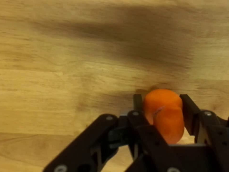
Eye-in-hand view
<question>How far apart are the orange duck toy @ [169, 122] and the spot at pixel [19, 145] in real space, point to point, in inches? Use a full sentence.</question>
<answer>As the crow flies, the orange duck toy @ [169, 122] to the spot at pixel [19, 145] is 7.1 in.</answer>
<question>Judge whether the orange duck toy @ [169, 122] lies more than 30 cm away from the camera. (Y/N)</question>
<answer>N</answer>
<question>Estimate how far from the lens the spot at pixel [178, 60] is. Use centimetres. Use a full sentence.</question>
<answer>The spot at pixel [178, 60] has a depth from the camera of 16.4 cm.</answer>
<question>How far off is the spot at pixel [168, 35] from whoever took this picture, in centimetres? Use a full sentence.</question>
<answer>In this image, the depth of the spot at pixel [168, 35] is roughly 15.6 cm.</answer>
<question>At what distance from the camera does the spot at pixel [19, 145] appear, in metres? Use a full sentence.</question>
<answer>The spot at pixel [19, 145] is at a depth of 0.216 m.</answer>
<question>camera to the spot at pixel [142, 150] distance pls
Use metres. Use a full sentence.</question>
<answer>The distance between the lens and the spot at pixel [142, 150] is 0.087 m.</answer>
